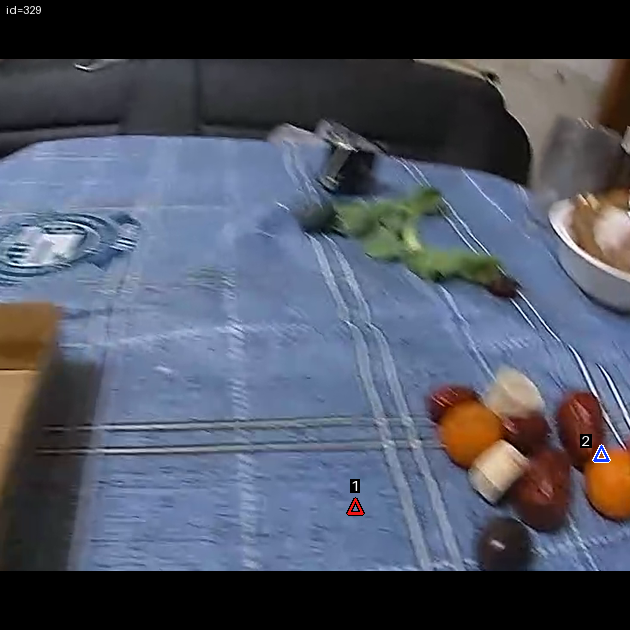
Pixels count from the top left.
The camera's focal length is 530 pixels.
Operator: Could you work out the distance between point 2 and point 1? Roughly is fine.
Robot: roughly 13 cm
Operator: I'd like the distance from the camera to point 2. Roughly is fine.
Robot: roughly 23 cm
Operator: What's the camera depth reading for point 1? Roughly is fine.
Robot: roughly 21 cm
